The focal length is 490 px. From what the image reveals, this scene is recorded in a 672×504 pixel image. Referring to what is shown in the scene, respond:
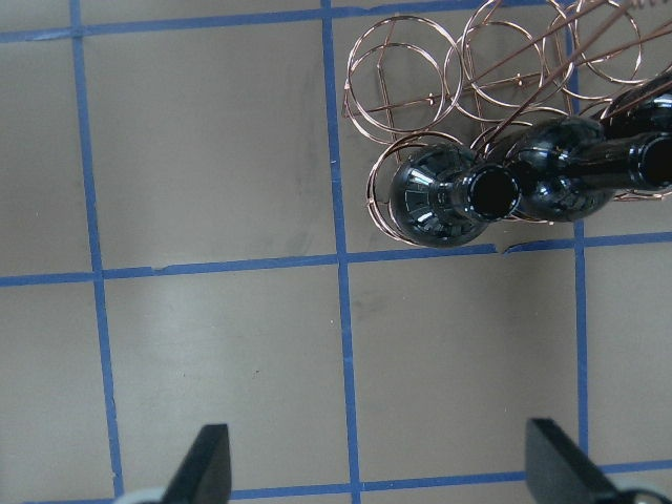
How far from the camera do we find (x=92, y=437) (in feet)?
1.635

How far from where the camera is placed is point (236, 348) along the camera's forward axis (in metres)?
0.491

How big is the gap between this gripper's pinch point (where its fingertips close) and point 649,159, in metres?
0.184

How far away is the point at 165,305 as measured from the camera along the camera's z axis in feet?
1.601

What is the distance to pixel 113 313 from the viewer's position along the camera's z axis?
0.488m

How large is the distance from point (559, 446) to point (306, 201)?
38.0cm

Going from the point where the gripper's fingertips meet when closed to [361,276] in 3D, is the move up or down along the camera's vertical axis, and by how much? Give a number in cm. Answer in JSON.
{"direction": "up", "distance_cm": 3.2}

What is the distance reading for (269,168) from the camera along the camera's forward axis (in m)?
0.478

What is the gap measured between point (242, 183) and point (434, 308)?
229 millimetres

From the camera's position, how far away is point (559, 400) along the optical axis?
497 millimetres

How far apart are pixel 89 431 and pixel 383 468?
1.002 ft

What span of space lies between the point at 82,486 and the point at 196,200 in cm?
32.3

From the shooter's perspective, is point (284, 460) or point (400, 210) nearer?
point (400, 210)

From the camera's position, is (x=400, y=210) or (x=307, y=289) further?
(x=307, y=289)

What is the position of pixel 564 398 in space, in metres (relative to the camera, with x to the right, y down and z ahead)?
(0.228, 0.154, 0.497)

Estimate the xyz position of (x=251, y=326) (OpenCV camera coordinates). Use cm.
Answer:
(-9.2, 7.8, 49.0)

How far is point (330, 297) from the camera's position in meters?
0.488

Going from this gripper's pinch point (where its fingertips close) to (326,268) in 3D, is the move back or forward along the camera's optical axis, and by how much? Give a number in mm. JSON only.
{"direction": "forward", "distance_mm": 326}

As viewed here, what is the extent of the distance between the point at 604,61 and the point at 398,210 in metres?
0.306

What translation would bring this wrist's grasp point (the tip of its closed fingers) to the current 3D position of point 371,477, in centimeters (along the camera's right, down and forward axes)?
(1.9, 17.7, 34.3)

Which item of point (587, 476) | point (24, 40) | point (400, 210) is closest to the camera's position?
point (587, 476)

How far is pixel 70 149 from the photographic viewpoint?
47.6 cm

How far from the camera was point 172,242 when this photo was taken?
48.3 centimetres

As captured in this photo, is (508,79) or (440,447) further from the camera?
(440,447)

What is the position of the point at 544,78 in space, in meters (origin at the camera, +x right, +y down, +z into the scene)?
(0.197, -0.166, 0.472)

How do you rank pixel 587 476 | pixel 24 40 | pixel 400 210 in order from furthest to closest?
pixel 24 40, pixel 400 210, pixel 587 476

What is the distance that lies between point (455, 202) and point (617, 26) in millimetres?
362
